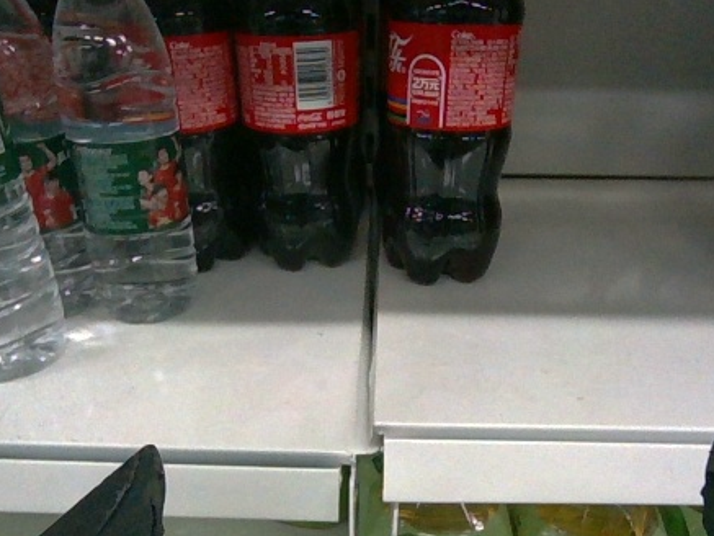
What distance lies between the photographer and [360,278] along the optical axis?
0.47 meters

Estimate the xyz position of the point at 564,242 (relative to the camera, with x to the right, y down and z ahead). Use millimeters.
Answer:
(160, -19, 504)

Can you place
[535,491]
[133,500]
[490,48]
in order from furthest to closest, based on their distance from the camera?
[490,48], [535,491], [133,500]

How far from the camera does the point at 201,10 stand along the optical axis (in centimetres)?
40.2

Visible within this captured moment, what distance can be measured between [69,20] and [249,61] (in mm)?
104

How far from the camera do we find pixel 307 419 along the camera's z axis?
1.102 feet

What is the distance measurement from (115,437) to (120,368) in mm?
58

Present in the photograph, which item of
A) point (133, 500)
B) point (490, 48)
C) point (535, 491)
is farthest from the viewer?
point (490, 48)

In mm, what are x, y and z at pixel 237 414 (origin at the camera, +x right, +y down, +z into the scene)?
(-63, 77, 339)

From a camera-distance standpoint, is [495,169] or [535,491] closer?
[535,491]

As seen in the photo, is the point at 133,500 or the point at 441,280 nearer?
the point at 133,500

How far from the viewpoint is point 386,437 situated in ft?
1.02

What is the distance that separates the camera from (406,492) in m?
0.30

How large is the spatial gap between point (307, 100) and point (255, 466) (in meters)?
0.22

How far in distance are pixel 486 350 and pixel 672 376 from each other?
0.10 metres

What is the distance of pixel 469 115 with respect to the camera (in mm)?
390

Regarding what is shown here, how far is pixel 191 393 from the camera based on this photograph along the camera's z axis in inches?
13.90

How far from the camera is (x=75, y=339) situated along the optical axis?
39.6 cm

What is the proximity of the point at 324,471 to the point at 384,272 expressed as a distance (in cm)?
17.9

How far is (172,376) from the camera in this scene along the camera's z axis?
0.36 metres

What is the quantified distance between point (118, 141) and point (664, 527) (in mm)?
408

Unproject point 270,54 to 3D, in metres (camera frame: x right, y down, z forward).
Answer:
(-0.052, -0.127, 0.401)

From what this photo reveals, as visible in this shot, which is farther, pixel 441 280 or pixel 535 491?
pixel 441 280
